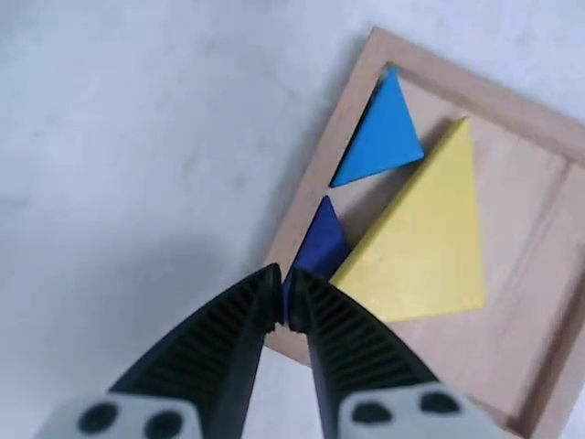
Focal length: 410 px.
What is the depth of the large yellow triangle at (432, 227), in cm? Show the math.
Actual size: about 4.0 cm
Edges: (396, 199), (482, 266)
Apparent size = sqrt((482 - 396)^2 + (266 - 199)^2) = 109 px
Depth = focal length * actual size / apparent size = 410 * 4.0 / 109 = 15.0 cm
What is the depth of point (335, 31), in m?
0.158
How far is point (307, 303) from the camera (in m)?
0.110
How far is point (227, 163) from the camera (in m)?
0.159
